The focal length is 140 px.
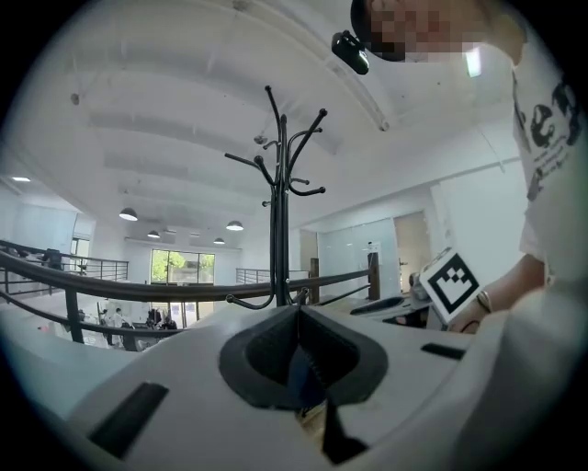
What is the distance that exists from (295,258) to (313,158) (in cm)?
290.3

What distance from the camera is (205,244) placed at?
5623mm

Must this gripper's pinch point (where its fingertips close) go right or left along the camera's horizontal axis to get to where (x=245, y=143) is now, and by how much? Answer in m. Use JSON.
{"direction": "left", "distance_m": 1.127}

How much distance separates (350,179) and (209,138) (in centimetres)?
322.5

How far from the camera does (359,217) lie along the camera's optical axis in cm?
359.1

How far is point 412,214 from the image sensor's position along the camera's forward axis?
3078 millimetres

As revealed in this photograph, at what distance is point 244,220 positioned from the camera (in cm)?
619.3

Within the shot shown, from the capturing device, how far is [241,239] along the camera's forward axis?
639.0 cm

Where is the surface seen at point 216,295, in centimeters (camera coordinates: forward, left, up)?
(64.3, 41.4, -32.2)

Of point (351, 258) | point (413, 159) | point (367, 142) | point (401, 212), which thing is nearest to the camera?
point (413, 159)

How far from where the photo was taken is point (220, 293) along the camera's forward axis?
2.152 ft

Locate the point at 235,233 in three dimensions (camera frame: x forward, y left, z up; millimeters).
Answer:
(6349, 2830, 93)

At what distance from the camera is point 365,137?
2304 millimetres

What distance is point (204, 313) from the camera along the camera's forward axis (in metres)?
5.677

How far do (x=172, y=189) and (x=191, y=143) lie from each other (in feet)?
7.558

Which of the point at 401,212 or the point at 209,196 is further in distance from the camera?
the point at 209,196

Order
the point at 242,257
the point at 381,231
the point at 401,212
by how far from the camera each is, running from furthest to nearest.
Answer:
the point at 242,257 > the point at 381,231 > the point at 401,212

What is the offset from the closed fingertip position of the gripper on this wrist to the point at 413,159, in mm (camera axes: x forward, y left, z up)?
(1516, -1884, 1253)

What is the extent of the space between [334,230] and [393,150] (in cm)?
331.2

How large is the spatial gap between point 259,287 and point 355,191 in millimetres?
2471

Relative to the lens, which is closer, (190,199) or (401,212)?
(401,212)

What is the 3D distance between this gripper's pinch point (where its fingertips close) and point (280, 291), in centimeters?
24.6

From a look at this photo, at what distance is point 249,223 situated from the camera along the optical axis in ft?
19.749

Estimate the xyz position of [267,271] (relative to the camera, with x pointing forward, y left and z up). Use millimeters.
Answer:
(4922, 979, -1346)

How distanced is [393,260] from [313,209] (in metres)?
2.628

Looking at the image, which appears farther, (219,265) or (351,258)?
(219,265)

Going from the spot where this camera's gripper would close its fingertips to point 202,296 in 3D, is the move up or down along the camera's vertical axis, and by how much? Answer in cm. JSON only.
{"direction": "down", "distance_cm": 26.0}
